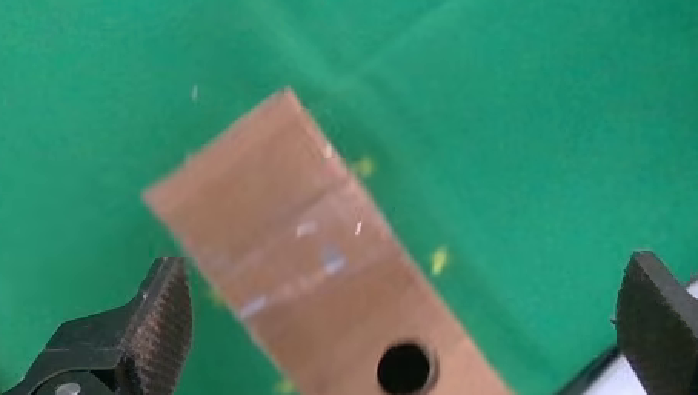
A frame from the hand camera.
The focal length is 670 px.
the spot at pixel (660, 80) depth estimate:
47 cm
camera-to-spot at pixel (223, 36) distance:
42 cm
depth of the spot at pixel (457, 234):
45 cm
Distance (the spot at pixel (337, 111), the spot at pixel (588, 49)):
18 cm
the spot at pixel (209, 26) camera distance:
42 cm
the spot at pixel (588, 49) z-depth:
46 cm
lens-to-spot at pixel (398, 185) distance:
45 cm
